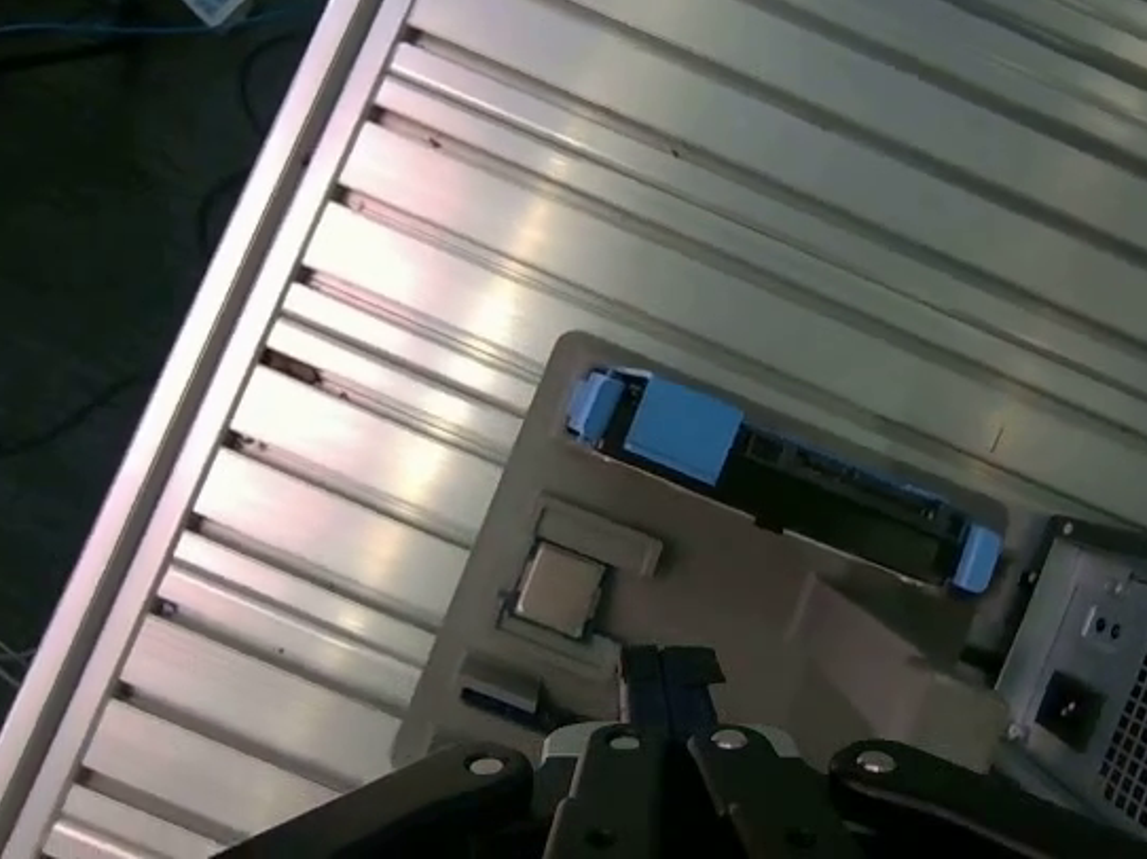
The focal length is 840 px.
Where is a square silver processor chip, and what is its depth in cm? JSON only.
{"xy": [559, 589], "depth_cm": 35.6}
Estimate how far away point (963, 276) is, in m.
0.383
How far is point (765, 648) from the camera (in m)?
0.367
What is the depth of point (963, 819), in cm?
10.3
